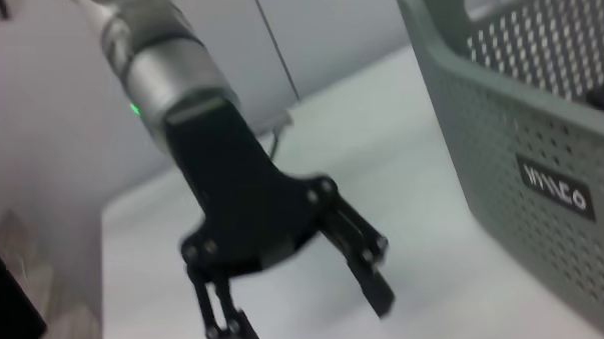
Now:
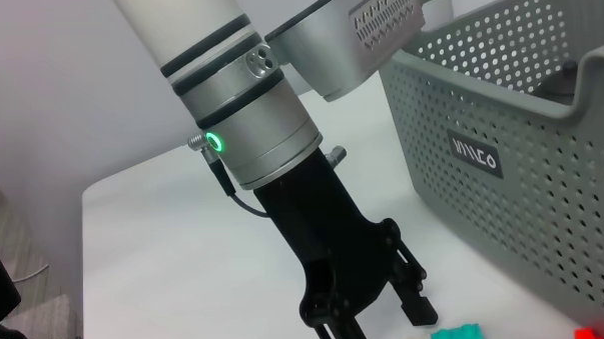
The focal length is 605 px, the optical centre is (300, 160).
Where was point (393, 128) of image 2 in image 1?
[436, 127]
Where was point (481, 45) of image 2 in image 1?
[541, 30]
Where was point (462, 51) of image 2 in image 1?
[520, 39]
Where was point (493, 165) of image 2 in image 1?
[581, 204]
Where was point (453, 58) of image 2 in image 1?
[509, 49]
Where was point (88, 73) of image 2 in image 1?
[96, 82]
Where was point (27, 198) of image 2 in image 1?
[43, 219]
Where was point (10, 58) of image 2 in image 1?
[10, 72]
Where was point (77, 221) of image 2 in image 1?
[98, 240]
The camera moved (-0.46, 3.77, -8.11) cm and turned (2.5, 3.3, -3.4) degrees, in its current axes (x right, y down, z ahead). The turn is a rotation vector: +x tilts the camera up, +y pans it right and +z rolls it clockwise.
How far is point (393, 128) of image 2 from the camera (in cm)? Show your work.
In image 1: (436, 127)
Lens distortion: small
Without the rotation = (436, 127) rotated by (-2.5, -3.3, 3.4) degrees = (401, 161)
Shift in y = 161 - 128 = 33 px
Pixels from centre = 161 - 160 = 1 px
Depth = (focal length * move down - pixels from centre * move ahead) / shift = (605 * 3.77 - 1 * (-8.11)) / 33 = (2280.85 - (-8.11)) / 33 = 2288.96 / 33 = 69.4 cm
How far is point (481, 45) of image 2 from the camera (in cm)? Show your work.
In image 1: (541, 30)
Lens distortion: small
Without the rotation = (541, 30) rotated by (-2.5, -3.3, 3.4) degrees = (506, 73)
Shift in y = 73 - 45 = 28 px
Pixels from centre = 73 - 160 = -87 px
Depth = (focal length * move down - pixels from centre * move ahead) / shift = (605 * 3.77 - (-87) * (-8.11)) / 28 = (2280.85 - 705.57) / 28 = 1575.28 / 28 = 56.3 cm
